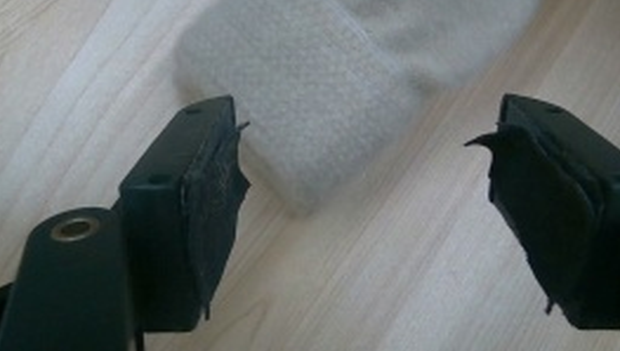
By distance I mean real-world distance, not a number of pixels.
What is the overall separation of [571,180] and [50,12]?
19.7 cm

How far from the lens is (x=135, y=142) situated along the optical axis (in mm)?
193

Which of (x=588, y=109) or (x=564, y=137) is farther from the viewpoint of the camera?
(x=588, y=109)

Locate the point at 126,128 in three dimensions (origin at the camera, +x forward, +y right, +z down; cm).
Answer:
(19.4, -6.9, -1.8)

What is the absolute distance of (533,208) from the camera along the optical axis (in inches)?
3.63

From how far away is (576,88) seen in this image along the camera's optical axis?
0.723 ft

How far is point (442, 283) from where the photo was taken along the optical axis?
197mm

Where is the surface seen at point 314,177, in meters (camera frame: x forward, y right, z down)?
(0.173, 0.002, 0.001)

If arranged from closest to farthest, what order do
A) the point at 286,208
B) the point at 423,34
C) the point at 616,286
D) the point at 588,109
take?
the point at 616,286
the point at 423,34
the point at 286,208
the point at 588,109

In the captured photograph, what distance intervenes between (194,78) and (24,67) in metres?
0.07

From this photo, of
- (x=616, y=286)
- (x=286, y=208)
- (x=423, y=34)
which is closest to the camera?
(x=616, y=286)

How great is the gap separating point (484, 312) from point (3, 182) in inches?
7.18

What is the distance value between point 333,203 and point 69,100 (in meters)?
0.11

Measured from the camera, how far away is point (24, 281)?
64 millimetres

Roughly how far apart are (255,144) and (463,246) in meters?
0.09

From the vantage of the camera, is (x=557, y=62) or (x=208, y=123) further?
(x=557, y=62)

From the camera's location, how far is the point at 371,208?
0.653ft

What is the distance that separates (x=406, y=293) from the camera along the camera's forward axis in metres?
0.19

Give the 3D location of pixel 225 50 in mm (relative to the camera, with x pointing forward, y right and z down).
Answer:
(179, -30, -44)

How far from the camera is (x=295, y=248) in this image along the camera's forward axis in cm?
19.3

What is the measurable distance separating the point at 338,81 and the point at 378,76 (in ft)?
0.04

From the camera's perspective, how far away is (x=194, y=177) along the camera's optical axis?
79 mm

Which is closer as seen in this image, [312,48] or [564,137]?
[564,137]
